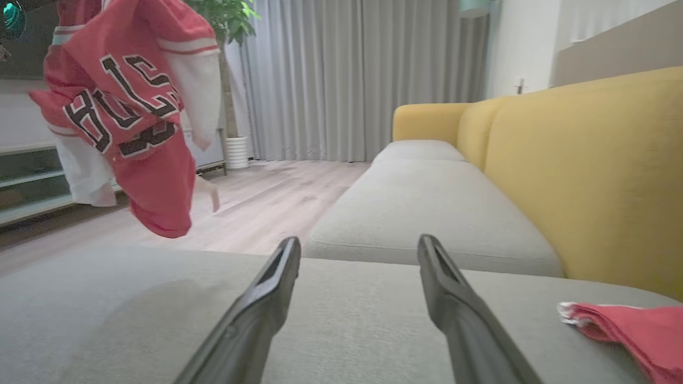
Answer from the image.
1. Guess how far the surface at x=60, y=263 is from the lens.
Estimated at 48.6 cm.
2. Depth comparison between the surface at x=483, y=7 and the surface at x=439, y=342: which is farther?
Looks like the surface at x=483, y=7.
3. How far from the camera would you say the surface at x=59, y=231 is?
It's 171.6 cm away.
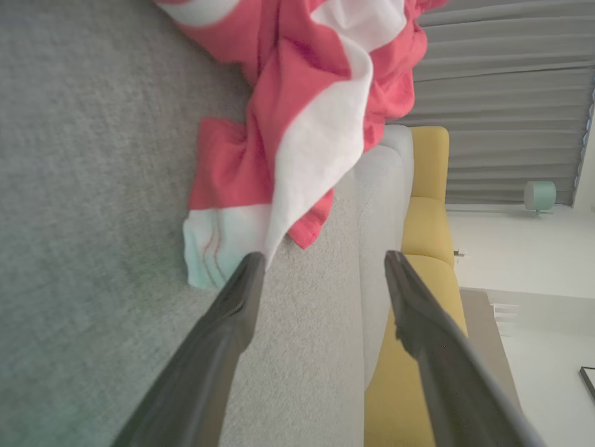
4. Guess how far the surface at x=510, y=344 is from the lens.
Estimated at 167.2 cm.
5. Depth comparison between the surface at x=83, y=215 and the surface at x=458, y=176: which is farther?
Looks like the surface at x=458, y=176.
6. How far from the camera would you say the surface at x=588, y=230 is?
It's 244.2 cm away.
